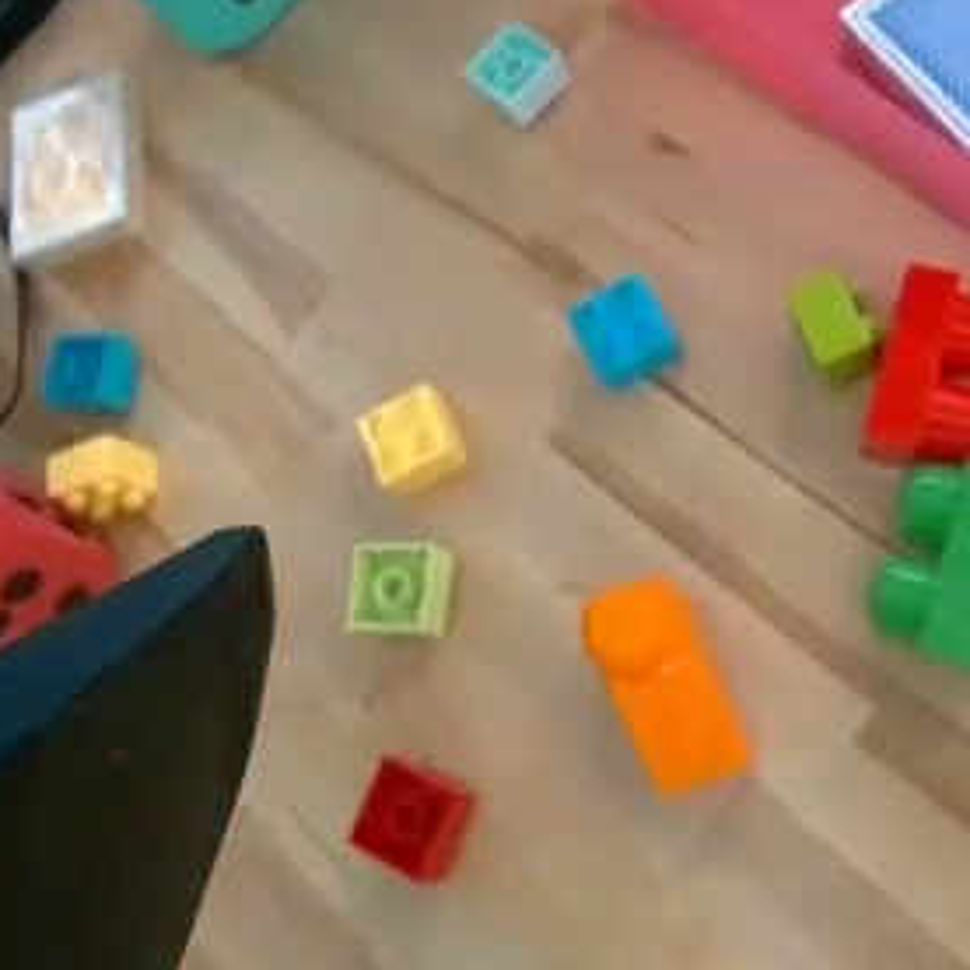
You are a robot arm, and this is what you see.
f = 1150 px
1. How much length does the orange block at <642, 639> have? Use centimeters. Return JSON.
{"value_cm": 6.9}
